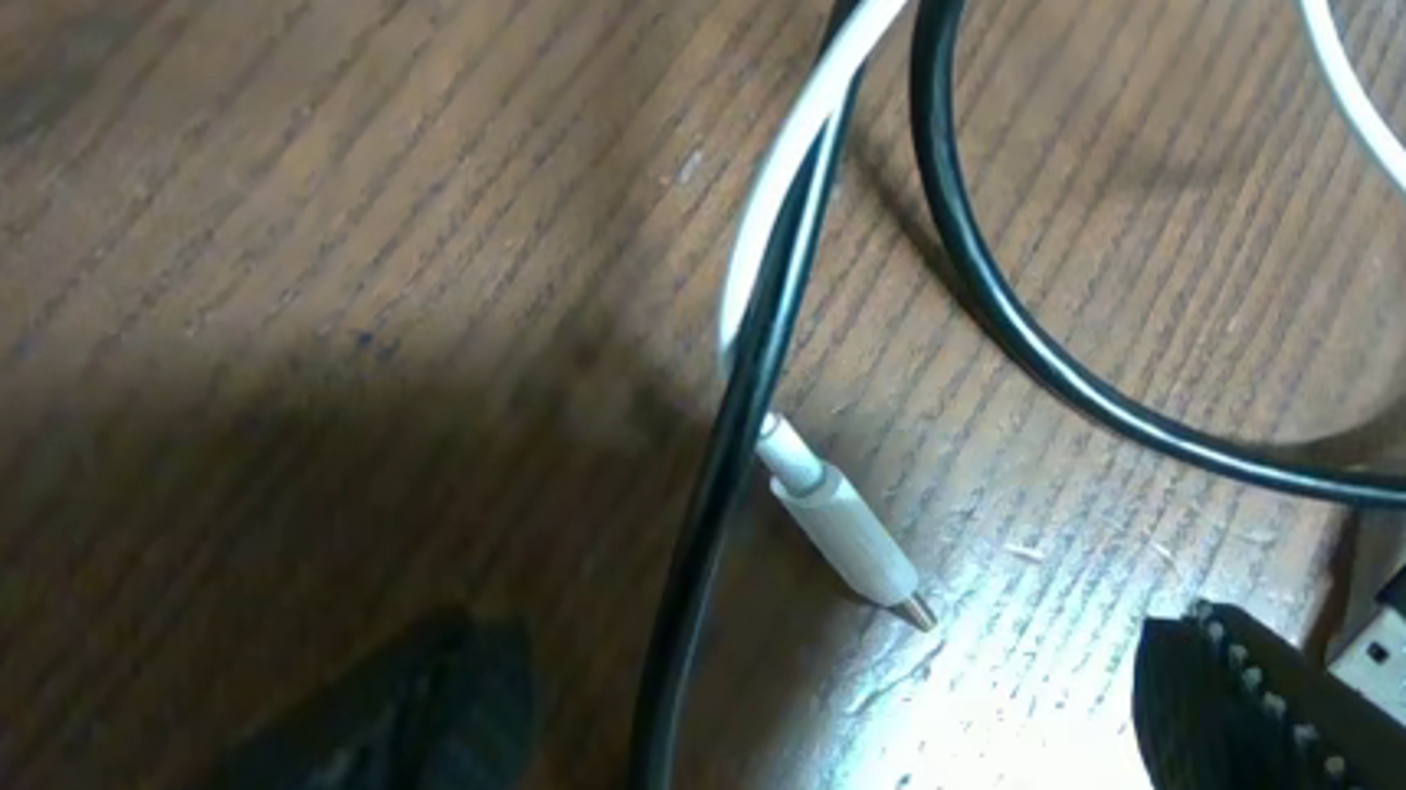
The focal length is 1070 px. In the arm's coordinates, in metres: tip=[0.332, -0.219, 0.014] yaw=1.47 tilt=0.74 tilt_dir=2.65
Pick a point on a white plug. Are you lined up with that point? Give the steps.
White plug: pixel (814, 490)
Spot straight below the gripper: (762, 639)
Error right in the picture ≈ 0.004 m
Error up in the picture ≈ 0.017 m
Picture right, in the arm's axes = (cos(yaw), sin(yaw)) = (cos(1.47), sin(1.47)) = (0.101, 0.995)
Picture up, in the arm's axes = (-sin(yaw), cos(yaw)) = (-0.995, 0.101)
Move = error right × picture right + error up × picture up = 0.004 × (0.101, 0.995) + 0.017 × (-0.995, 0.101) = (-0.017, 0.006) m
Goal = tip + move = (0.332, -0.219) + (-0.017, 0.006) = (0.315, -0.213) m
Distance to move = √((-0.017)² + 0.006²) = 0.018 m
Lined up (within 0.02 m)? 0.018 < 0.02, so yes
